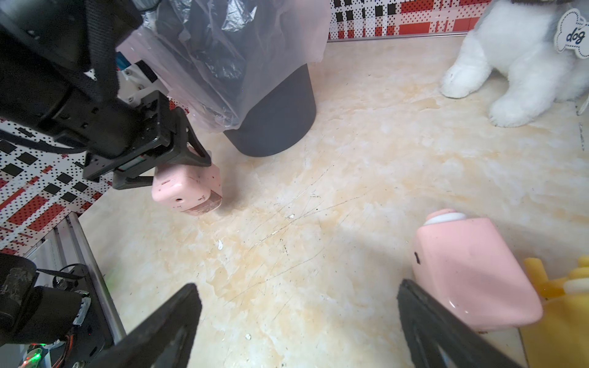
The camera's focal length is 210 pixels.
| left/right shift for the translucent tray at (209, 204) (cm; count right as positive) | -12.7 |
| depth of the translucent tray at (209, 204) (cm) | 29.4 |
